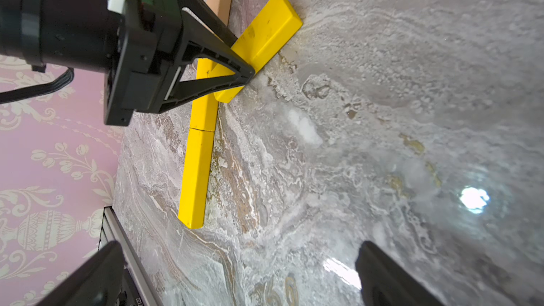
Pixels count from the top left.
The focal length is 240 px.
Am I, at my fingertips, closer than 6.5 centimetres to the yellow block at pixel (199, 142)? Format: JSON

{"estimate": false}

